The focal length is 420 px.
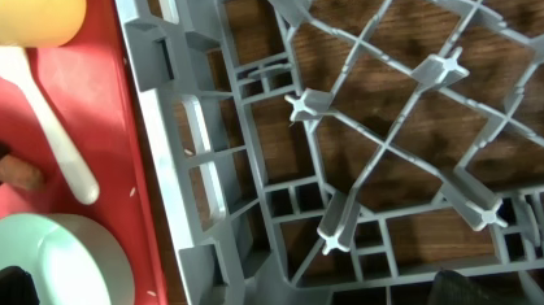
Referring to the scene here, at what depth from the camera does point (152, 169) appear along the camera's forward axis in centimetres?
27.6

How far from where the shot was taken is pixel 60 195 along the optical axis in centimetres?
29.9

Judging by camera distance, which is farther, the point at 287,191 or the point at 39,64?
the point at 39,64

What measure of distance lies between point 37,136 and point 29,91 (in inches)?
1.35

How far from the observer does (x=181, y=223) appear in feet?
0.551

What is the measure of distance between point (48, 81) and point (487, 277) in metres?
0.304

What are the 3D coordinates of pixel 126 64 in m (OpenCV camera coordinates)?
(-0.097, -0.059, 0.271)

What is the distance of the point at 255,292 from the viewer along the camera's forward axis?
0.692 ft

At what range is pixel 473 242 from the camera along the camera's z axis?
0.237m

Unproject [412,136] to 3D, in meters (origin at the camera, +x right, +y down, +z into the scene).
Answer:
(0.076, -0.009, 0.238)

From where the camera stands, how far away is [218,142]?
0.733ft

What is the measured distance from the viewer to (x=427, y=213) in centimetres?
23.9

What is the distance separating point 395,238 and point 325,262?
0.042m

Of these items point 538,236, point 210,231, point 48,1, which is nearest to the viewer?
point 210,231

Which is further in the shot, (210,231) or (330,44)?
(330,44)

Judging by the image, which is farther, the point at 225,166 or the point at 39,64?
the point at 39,64

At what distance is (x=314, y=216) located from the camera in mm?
241

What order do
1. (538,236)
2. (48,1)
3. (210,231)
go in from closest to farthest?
1. (210,231)
2. (538,236)
3. (48,1)

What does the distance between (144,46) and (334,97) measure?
115 millimetres

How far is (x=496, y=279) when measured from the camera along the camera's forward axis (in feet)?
0.755

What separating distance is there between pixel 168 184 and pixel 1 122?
0.220 meters

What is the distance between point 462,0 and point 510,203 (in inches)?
4.06

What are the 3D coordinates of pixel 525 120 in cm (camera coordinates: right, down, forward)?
(12.7, -1.7, 22.4)
